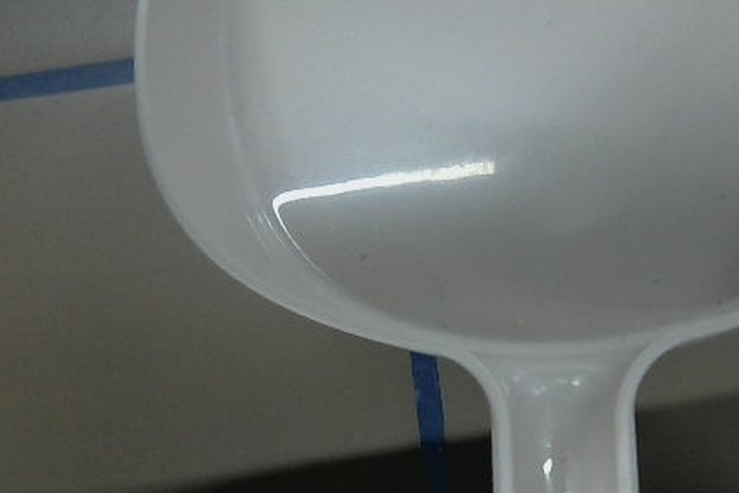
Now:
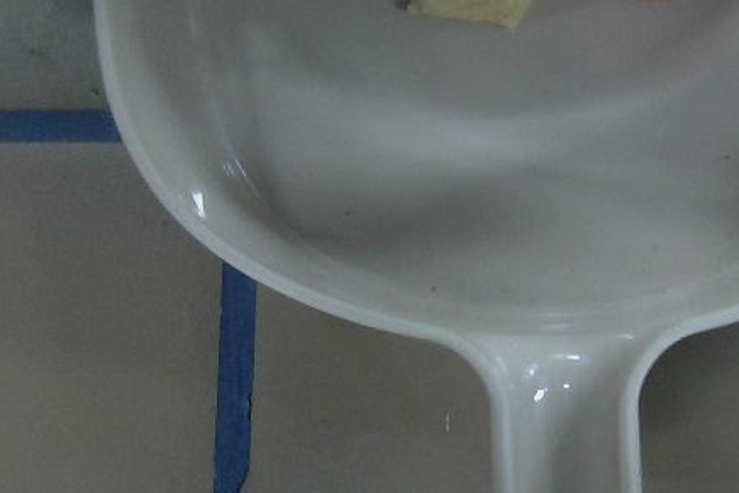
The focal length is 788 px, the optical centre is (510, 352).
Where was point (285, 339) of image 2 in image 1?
hidden
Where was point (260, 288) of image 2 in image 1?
hidden
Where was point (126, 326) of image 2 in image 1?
hidden
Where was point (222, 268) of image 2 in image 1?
hidden
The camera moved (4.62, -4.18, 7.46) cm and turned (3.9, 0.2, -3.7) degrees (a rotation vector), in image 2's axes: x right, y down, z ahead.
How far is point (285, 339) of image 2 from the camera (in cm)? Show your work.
Same point in image 1: hidden, so can't triangulate
Estimated depth ≈ 22.7 cm
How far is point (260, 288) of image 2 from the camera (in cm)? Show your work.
Same point in image 1: hidden, so can't triangulate
Estimated depth ≈ 22.8 cm
